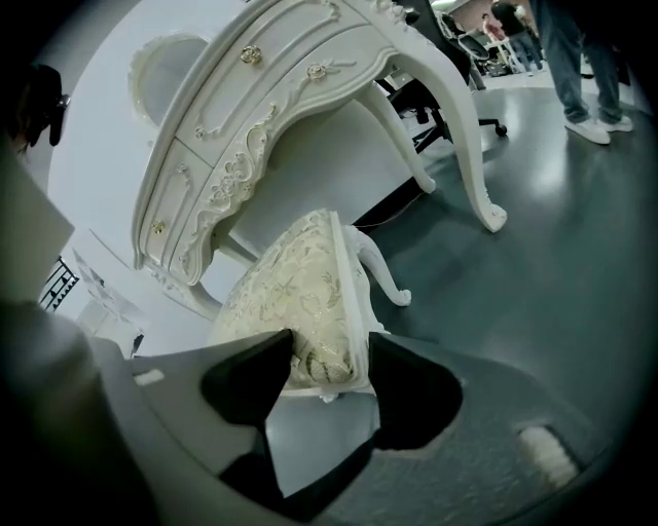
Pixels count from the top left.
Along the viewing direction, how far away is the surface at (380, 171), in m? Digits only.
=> 0.652
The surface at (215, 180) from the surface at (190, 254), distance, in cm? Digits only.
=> 21.0
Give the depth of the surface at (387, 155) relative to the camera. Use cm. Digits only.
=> 61.0
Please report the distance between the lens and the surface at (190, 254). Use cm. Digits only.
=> 32.4
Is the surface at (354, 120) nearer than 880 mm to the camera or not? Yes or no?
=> Yes
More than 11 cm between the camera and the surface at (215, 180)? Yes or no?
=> Yes
